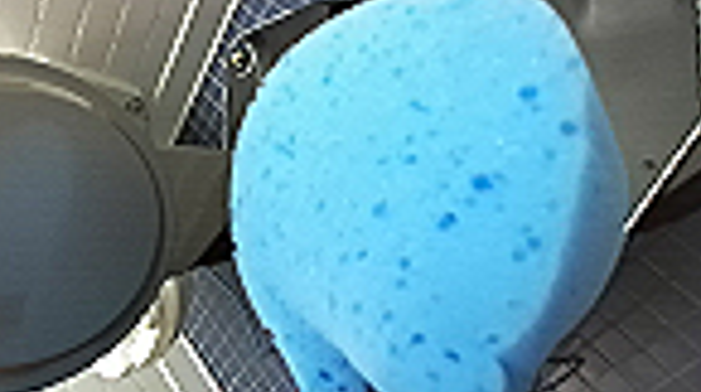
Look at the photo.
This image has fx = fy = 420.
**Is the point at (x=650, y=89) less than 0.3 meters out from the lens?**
nope

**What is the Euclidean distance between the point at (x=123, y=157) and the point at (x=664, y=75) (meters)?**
About 0.459 meters.

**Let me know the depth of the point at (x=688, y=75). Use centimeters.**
Close to 39.1 centimeters.

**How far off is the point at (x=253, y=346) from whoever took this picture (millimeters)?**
It's roughly 1076 millimeters from the lens.

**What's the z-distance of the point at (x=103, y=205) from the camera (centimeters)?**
Maybe 17.2 centimeters.

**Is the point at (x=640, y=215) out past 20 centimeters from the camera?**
yep

